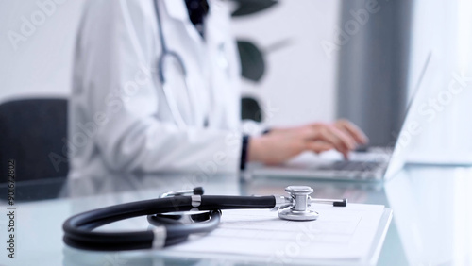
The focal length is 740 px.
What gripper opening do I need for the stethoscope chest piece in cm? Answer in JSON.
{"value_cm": 4.1}
